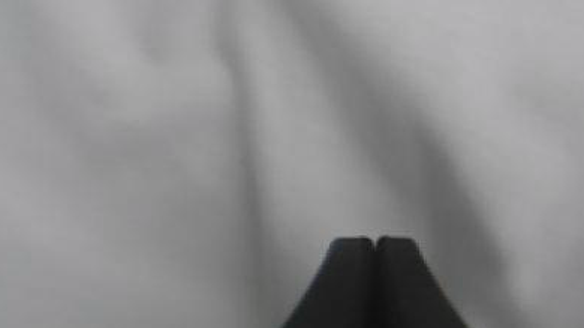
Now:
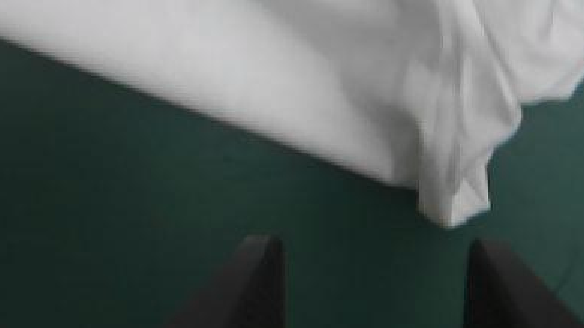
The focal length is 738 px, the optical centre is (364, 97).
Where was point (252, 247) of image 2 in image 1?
on the gripper
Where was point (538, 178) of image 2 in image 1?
out of view
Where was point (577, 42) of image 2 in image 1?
out of view
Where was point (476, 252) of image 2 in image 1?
on the gripper
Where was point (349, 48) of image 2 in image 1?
out of view
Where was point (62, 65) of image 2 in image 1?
out of view
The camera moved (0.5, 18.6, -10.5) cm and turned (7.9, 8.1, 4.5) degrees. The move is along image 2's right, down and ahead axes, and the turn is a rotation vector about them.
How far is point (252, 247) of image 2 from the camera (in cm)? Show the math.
Same point in image 1: it moves with the camera, so can't triangulate
Estimated depth ≈ 11.4 cm
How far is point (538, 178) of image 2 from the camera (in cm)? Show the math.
Same point in image 1: out of view, so can't triangulate
Estimated depth ≈ 24.2 cm
